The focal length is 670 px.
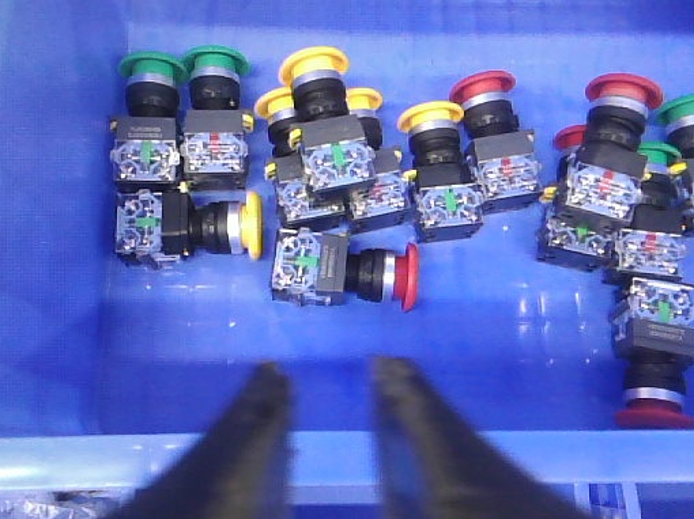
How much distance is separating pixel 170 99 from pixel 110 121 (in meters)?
0.03

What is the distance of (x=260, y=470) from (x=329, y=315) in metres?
0.29

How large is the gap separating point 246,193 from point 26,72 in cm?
14.0

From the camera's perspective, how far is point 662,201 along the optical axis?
371 mm

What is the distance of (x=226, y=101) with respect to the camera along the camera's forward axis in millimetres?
370

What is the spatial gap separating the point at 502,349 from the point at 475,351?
15mm

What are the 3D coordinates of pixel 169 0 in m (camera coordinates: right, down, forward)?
(-0.112, -0.163, 0.418)

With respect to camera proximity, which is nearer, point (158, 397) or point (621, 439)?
point (621, 439)

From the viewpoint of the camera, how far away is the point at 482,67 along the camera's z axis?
0.42 m

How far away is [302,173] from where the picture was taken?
354 millimetres

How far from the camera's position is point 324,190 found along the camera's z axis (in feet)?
1.10

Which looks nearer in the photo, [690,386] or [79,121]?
[79,121]

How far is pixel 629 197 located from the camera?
1.116 feet

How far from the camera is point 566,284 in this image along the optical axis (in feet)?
1.26

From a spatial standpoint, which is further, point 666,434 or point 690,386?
point 690,386

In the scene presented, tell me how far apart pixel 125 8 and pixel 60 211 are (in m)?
0.17

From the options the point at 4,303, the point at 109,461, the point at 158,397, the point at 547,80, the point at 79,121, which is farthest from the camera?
the point at 547,80

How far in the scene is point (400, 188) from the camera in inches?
14.45

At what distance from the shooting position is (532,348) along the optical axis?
370 mm

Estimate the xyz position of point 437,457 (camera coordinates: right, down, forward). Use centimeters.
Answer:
(1.1, 2.5, 8.5)

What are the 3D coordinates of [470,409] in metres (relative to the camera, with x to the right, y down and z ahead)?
(0.066, 0.080, 0.359)

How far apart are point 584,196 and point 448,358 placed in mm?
110

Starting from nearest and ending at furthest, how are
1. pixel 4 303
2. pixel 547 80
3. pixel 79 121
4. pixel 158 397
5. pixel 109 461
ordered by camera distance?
pixel 109 461 < pixel 4 303 < pixel 79 121 < pixel 158 397 < pixel 547 80
